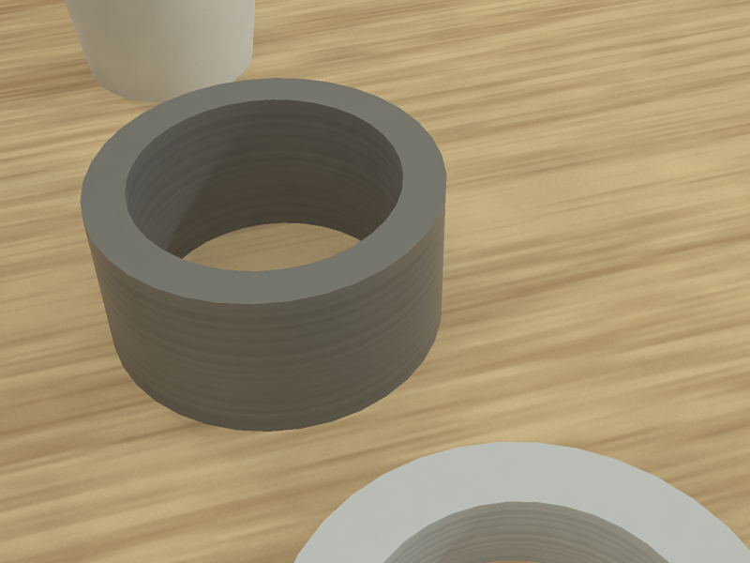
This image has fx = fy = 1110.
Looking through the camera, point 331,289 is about 272 millimeters away.
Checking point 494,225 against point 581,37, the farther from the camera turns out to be point 581,37.
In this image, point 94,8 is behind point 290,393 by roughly 99 millimeters.
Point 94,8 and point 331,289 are 177 millimeters apart.
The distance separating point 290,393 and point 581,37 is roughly 228 millimeters.
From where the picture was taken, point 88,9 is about 393 millimeters away.
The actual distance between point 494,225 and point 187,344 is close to 123 millimeters.
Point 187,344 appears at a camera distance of 283 millimeters.
